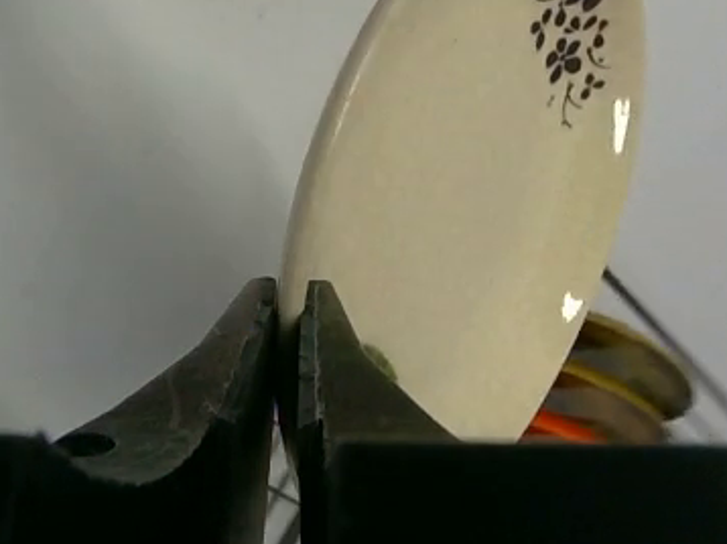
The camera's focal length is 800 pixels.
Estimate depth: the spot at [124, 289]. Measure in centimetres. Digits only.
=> 38.6
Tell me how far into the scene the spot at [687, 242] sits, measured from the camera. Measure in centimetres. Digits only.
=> 67.5
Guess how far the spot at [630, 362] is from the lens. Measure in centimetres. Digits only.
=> 42.8
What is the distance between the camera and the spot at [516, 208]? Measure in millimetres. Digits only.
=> 216
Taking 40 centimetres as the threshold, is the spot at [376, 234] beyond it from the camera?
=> no
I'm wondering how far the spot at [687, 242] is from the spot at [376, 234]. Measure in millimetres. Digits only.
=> 571
